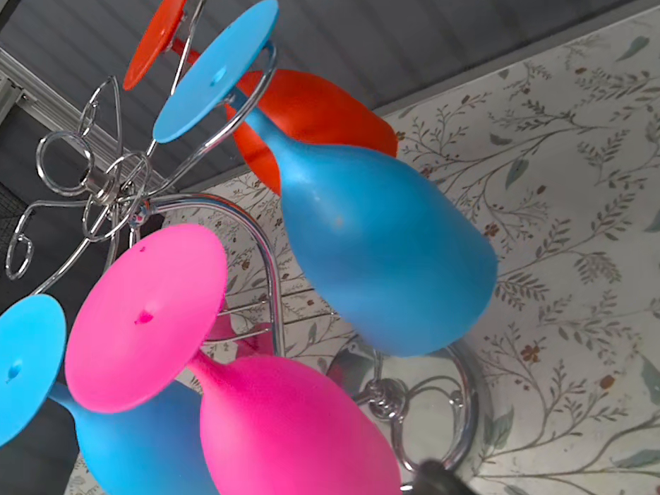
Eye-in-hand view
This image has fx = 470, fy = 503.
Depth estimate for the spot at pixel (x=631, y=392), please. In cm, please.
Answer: roughly 38.9 cm
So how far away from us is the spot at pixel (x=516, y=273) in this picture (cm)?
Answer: roughly 46.9 cm
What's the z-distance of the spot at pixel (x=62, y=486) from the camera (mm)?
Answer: roughly 721 mm
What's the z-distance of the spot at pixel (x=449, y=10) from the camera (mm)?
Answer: roughly 584 mm
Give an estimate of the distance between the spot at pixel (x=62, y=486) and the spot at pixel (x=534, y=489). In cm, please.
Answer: roughly 69.8 cm
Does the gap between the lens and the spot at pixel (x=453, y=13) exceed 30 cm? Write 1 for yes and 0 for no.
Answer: 1
